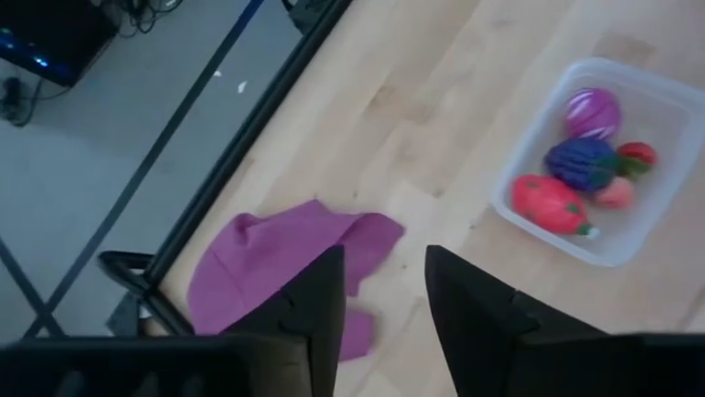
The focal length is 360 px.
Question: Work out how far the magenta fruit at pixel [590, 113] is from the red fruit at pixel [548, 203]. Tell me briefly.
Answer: About 9.4 centimeters, straight-line.

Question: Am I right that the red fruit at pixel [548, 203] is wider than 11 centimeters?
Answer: no

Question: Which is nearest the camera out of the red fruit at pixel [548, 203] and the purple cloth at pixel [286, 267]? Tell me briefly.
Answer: Looks like the red fruit.

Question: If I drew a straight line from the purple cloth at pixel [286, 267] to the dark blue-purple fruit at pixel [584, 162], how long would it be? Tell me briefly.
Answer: Looks like 31.6 centimeters.

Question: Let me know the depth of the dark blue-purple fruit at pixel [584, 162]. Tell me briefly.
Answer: I'd say 31.7 centimeters.

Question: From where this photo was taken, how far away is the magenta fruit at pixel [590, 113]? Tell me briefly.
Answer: Maybe 32.5 centimeters.

